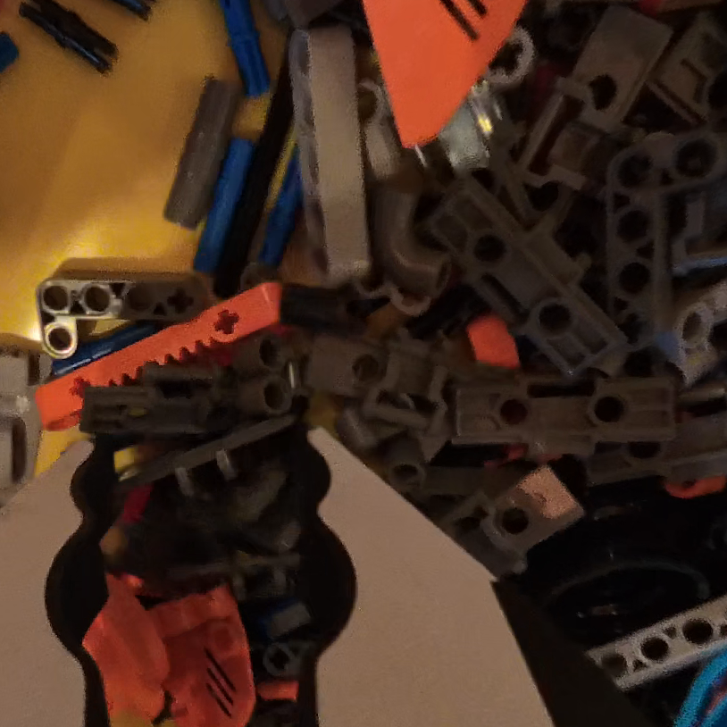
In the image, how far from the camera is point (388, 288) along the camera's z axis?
14.4 cm

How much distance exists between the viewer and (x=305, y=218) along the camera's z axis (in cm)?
14.1

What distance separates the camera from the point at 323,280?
0.476ft

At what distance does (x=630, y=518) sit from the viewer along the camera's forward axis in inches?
5.90

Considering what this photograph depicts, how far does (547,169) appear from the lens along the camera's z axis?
135 millimetres

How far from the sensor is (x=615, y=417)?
0.14m

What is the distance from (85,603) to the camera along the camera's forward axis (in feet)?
0.31

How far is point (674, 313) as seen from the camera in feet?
0.46

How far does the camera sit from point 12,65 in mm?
127
